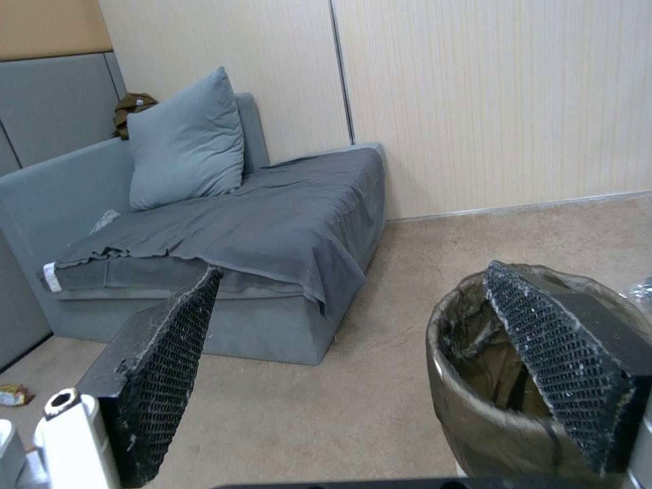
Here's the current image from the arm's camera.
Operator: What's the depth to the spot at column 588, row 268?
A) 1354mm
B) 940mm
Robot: B) 940mm
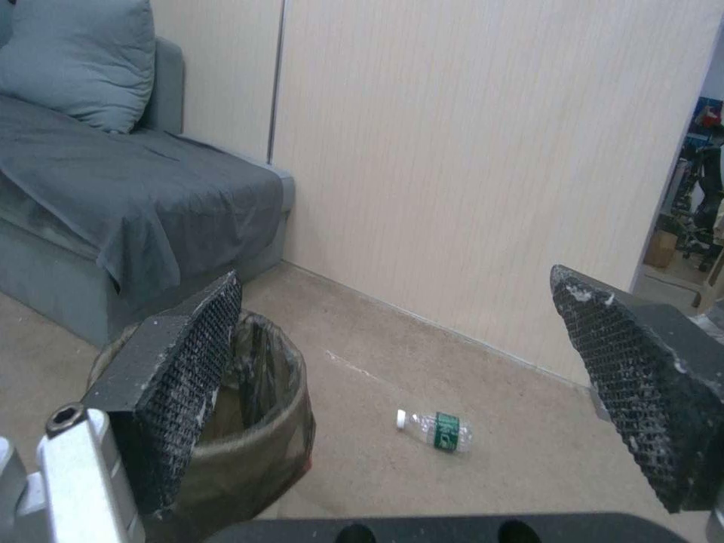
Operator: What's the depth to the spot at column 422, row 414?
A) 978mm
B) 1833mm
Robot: A) 978mm
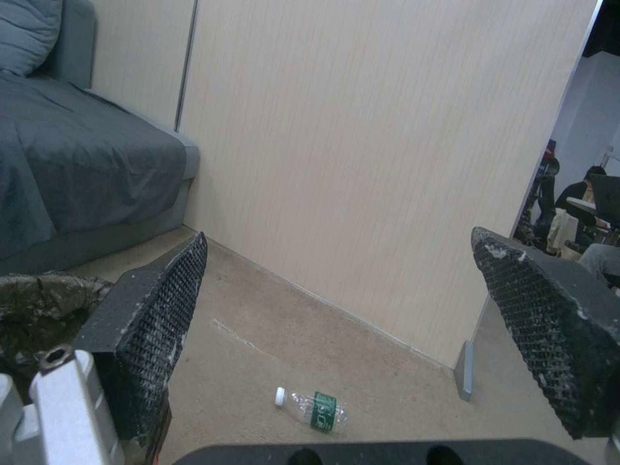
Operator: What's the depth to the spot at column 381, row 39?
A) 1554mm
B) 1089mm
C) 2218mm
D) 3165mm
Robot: B) 1089mm
